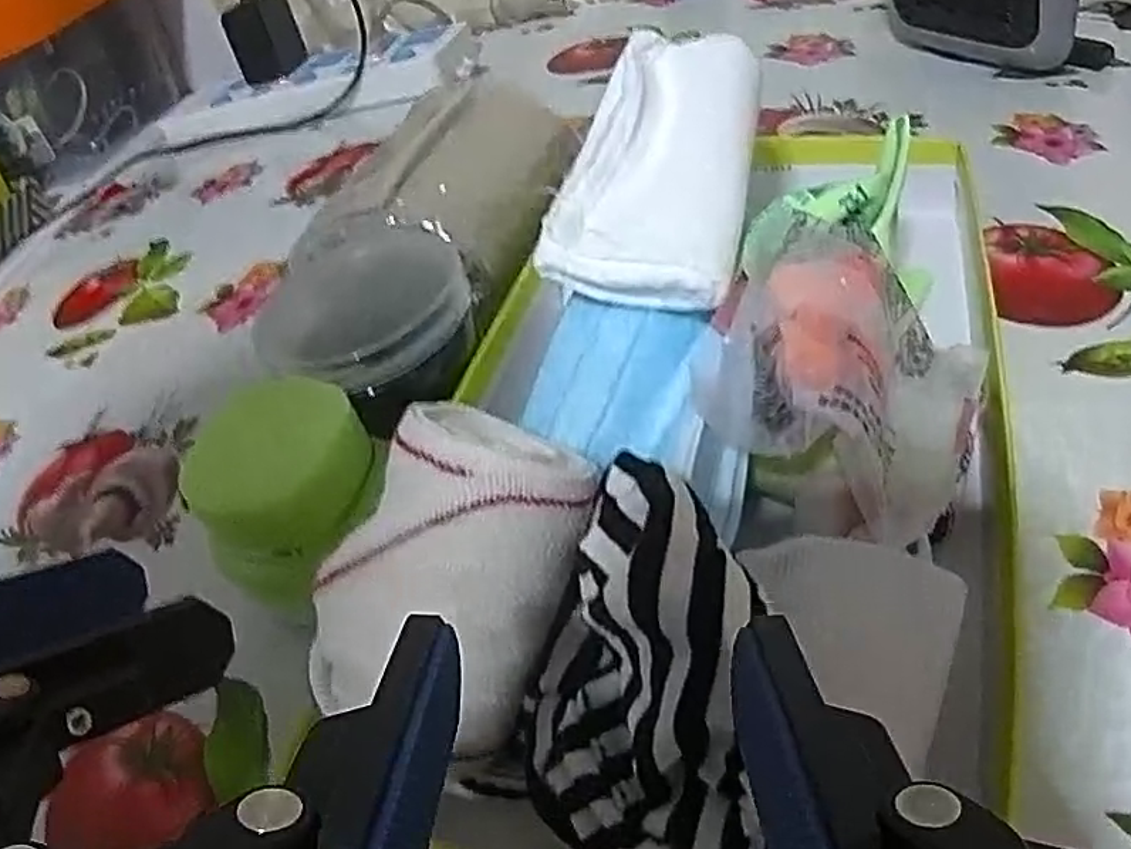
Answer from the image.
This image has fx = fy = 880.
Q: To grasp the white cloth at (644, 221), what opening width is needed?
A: 4.7 cm
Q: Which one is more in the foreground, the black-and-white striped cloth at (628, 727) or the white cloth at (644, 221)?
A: the black-and-white striped cloth
